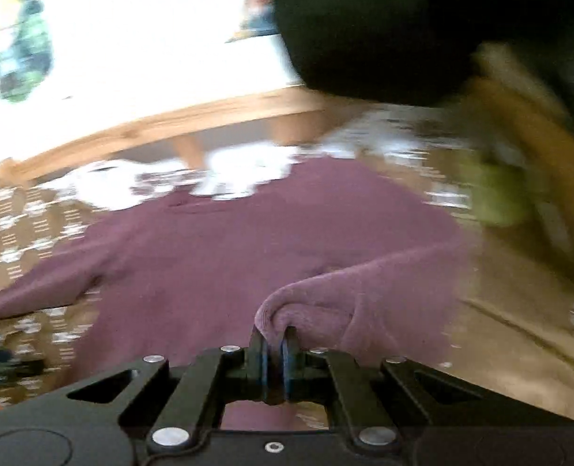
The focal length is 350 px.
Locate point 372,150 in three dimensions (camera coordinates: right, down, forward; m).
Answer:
(0.114, -0.111, 0.453)

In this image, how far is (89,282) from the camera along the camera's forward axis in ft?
1.66

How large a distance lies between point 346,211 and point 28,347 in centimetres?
51.3

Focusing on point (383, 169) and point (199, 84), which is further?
point (199, 84)

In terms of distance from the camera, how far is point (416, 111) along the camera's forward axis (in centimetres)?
44.8

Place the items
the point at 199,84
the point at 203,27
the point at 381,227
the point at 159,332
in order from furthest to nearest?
the point at 199,84, the point at 203,27, the point at 159,332, the point at 381,227

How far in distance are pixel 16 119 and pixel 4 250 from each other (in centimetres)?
39.9

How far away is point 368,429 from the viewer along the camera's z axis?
55 millimetres

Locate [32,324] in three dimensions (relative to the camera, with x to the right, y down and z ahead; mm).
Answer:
(-417, 146, 452)

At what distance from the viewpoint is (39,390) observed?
358 mm

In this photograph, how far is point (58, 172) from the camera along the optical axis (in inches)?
27.04

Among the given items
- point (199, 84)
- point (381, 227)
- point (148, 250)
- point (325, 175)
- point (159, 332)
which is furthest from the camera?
point (199, 84)

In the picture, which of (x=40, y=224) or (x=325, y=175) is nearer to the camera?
(x=325, y=175)

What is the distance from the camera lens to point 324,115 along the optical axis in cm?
60.2

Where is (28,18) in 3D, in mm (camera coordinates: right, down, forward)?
(-573, -496, 517)

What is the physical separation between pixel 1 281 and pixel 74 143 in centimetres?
33.5

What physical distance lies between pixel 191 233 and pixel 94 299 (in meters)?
0.19

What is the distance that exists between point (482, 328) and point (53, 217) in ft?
2.32

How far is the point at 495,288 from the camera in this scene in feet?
0.95

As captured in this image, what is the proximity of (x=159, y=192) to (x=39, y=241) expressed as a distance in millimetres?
258

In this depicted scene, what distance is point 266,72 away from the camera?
62.4 centimetres

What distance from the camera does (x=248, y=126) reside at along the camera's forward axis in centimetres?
65.3

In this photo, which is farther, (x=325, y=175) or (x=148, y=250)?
(x=148, y=250)
